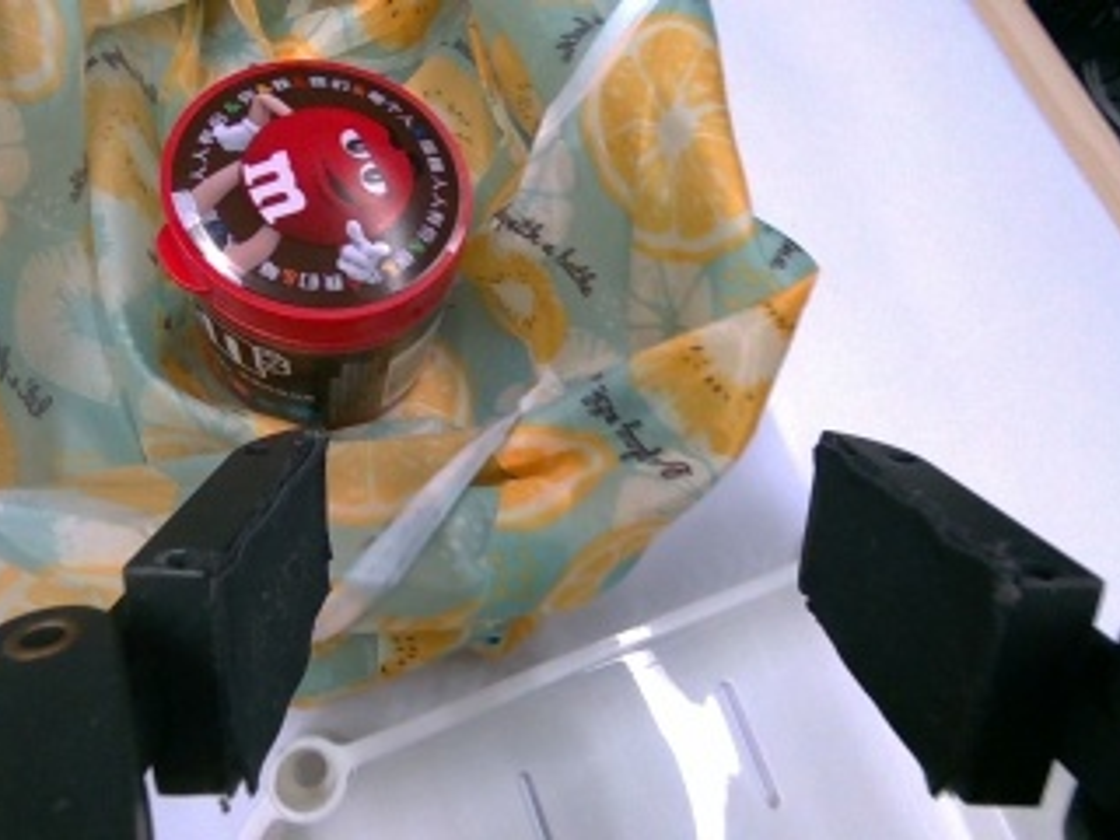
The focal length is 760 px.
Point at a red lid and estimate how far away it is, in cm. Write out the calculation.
Location: (316, 169)
Edges: (161, 162), (458, 243)
Size in pixels = sqrt((458 - 161)^2 + (243 - 162)^2) = 308 px
True size ≈ 6.2 cm
Depth = focal length * true size / size in pixels = 760 * 6.2 / 308 = 15.3 cm
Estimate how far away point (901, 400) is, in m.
0.267
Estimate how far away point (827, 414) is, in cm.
25.9
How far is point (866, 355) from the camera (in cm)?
27.0
